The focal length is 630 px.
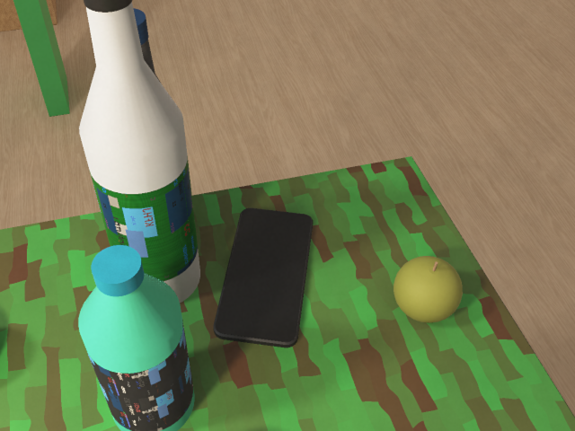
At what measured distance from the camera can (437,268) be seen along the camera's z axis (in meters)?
0.544

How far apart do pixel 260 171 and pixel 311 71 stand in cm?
60.7

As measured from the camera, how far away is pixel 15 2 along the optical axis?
190.1 cm

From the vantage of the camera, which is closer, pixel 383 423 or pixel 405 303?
pixel 383 423

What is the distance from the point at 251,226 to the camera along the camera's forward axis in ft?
2.073

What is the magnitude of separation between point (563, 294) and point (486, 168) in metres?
0.526

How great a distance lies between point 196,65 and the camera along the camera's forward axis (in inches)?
97.37

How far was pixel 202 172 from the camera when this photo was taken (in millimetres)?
2059

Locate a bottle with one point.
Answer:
(137, 344)

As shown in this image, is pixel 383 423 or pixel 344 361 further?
pixel 344 361

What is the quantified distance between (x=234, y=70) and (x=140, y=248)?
2045mm

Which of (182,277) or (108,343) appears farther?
(182,277)

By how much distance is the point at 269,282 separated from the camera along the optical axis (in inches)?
23.05

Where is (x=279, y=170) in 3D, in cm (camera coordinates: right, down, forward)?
(-2.6, -15.1, 208.0)

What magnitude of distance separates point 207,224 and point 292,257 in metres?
0.099

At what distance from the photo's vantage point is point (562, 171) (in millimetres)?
2123

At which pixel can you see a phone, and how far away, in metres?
(265, 278), 0.588 metres

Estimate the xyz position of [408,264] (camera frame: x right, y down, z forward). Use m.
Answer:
(0.107, 0.043, 0.557)

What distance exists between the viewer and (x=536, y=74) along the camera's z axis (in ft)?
8.219
